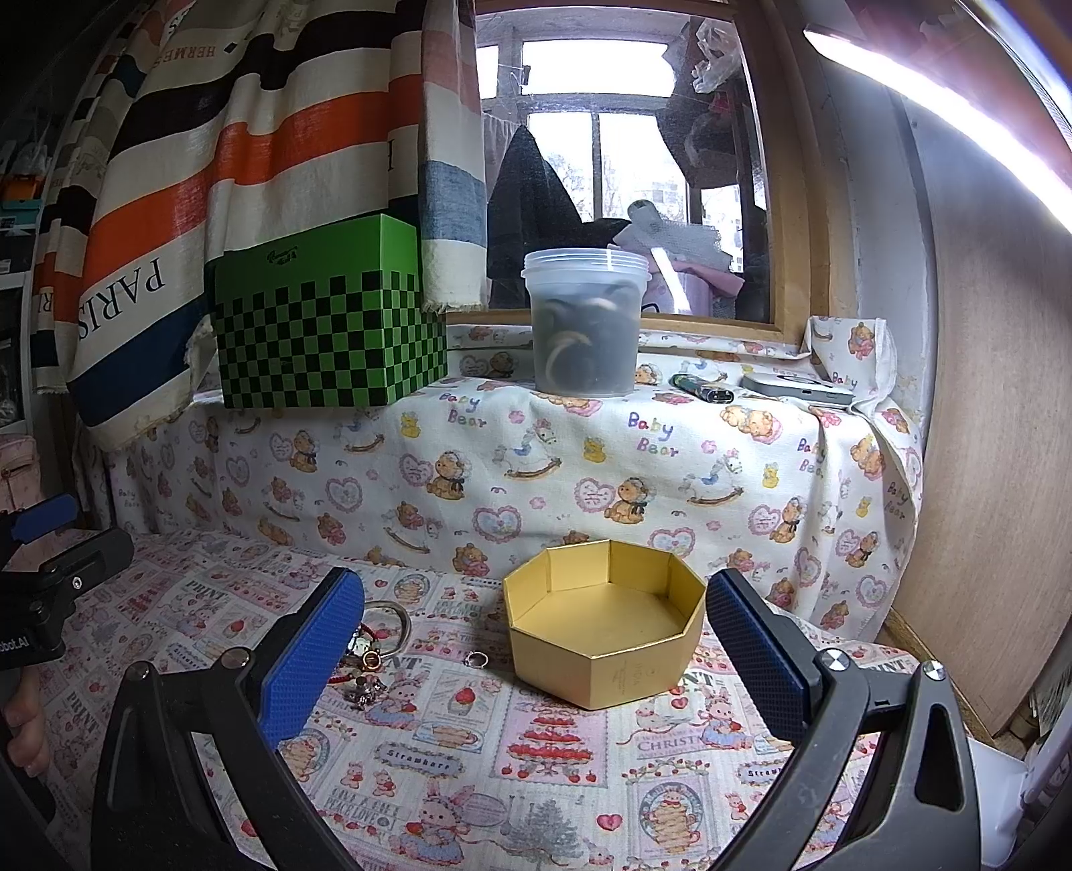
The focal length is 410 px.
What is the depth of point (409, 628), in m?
0.245
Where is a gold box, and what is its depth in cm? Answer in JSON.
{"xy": [604, 618], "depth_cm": 25.7}
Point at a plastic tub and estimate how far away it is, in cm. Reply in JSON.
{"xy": [586, 295], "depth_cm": 26.0}
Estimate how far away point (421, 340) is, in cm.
30.9
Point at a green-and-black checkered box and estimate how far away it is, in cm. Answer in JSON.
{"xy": [318, 319], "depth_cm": 24.5}
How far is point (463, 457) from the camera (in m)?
0.288
